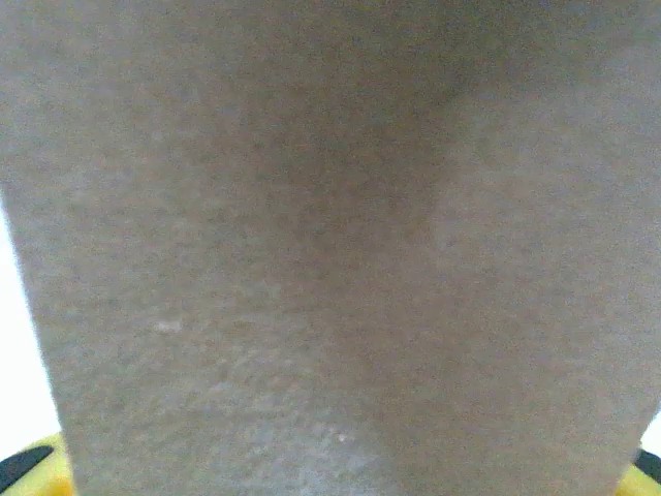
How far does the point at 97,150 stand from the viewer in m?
0.027

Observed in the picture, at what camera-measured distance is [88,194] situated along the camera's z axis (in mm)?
28

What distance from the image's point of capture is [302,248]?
29mm

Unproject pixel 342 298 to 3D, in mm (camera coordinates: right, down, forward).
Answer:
(1, 4, 30)

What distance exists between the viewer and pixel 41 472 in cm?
5.7

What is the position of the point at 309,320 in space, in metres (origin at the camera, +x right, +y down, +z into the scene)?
(-0.001, 0.005, 0.031)

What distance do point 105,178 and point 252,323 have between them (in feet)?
0.048

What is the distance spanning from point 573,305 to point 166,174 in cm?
3.2

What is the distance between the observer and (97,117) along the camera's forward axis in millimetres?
26

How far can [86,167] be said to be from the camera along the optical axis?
0.027 metres

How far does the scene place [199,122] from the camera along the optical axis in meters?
0.026

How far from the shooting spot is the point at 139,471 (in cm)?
4.9

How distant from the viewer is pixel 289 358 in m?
0.032

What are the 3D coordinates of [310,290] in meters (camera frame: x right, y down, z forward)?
(-0.001, 0.003, 0.030)
